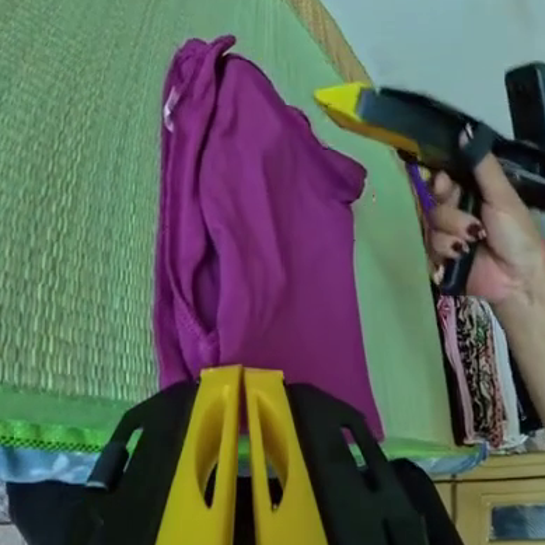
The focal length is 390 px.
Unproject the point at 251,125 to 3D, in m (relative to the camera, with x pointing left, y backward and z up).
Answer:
(0.014, -0.297, 0.112)

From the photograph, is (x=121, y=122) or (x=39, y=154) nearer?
(x=39, y=154)

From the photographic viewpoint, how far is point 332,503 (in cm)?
7.0

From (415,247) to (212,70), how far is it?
0.628 metres

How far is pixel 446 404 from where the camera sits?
750 millimetres

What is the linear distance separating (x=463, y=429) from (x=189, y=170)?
2.621ft

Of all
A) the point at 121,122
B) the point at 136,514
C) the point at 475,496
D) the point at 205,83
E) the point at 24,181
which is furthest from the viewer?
the point at 475,496

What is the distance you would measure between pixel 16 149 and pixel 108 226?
2.28 inches

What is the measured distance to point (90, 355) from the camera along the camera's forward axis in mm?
152

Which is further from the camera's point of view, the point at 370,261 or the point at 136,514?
the point at 370,261

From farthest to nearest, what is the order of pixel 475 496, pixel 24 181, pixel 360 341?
pixel 475 496 > pixel 360 341 > pixel 24 181

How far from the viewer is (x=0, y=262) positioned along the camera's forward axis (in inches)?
5.21

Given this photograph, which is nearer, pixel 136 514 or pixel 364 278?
pixel 136 514

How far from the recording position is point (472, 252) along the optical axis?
26.2cm

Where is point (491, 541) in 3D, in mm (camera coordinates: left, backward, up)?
(-843, -1089, -916)

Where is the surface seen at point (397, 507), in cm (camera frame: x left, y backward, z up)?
(-2.7, -7.0, -4.7)

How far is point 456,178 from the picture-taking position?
254 mm

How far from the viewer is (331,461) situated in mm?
81

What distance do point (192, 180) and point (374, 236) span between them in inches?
14.68

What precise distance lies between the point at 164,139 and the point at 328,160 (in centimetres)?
21.0

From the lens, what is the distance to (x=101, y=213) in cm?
18.4

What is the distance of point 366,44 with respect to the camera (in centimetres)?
87.8
